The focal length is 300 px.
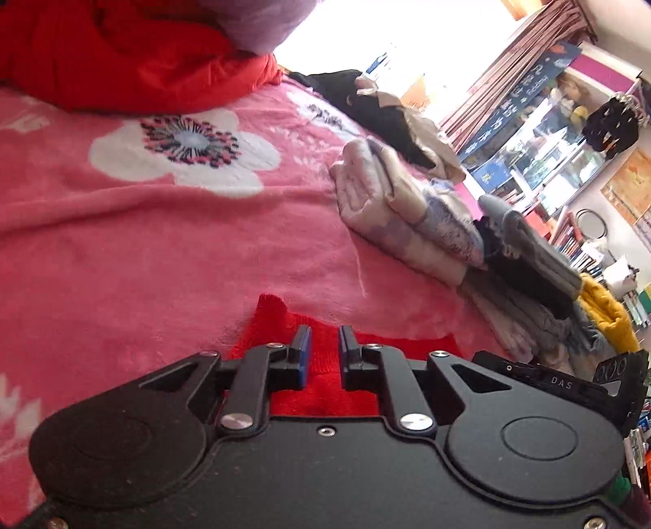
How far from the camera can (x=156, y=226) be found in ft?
0.576

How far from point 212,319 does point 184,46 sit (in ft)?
0.920

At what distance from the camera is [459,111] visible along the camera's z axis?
1.829m

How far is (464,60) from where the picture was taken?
226.6 centimetres

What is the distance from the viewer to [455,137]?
190.9 centimetres

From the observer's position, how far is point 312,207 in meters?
0.302

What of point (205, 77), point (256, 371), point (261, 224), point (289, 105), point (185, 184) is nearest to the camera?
point (256, 371)

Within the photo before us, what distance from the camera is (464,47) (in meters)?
2.242

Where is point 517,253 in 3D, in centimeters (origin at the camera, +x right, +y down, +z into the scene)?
(26.7, -1.3, 36.7)

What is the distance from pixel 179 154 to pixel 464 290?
1.350 ft

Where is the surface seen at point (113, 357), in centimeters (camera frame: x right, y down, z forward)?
(-10.5, 4.7, 11.6)

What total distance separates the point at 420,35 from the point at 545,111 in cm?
163.2

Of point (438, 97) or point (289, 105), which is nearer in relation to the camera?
point (289, 105)

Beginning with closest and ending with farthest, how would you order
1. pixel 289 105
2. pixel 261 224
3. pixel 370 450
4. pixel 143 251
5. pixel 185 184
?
pixel 370 450
pixel 143 251
pixel 185 184
pixel 261 224
pixel 289 105

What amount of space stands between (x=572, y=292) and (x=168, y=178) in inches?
22.33

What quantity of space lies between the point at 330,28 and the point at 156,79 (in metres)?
2.962

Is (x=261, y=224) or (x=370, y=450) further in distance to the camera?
(x=261, y=224)

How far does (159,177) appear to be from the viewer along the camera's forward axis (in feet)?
0.659

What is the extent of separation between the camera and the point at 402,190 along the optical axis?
317mm

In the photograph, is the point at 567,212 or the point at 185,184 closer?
the point at 185,184

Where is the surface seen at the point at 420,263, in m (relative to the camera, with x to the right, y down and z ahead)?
(0.113, 0.001, 0.357)

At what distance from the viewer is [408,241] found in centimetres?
34.1

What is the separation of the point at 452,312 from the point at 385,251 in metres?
0.120
